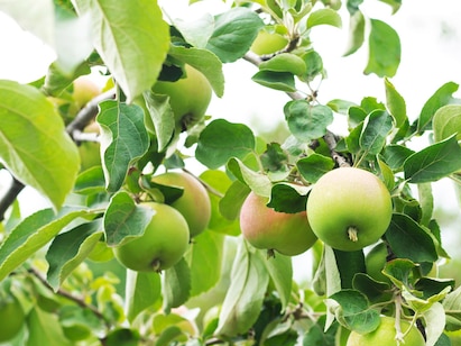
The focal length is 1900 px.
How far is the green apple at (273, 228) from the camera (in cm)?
131.2
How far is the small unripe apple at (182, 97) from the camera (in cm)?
133.5
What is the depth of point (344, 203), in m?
1.23
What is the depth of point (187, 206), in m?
1.40
